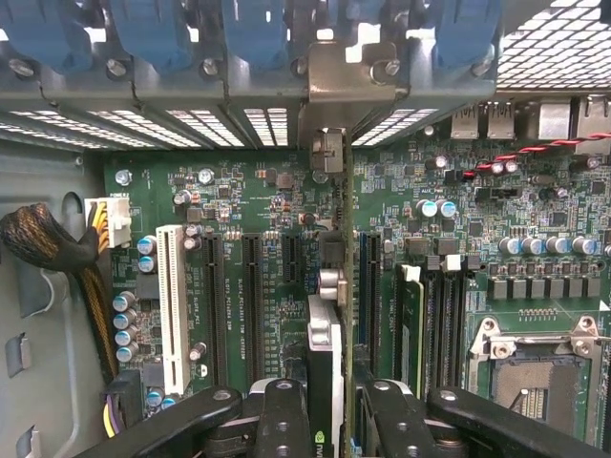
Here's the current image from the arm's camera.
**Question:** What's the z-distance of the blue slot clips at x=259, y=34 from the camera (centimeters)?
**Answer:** 7.2cm

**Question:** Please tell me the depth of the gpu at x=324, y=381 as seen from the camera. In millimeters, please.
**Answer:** 123mm

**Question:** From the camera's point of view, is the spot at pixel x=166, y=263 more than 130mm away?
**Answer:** yes

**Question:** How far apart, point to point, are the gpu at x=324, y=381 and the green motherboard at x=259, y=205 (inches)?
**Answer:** 4.0in

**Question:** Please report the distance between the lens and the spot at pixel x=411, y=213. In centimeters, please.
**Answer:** 19.9cm

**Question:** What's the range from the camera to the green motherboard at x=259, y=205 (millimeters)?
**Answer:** 196mm

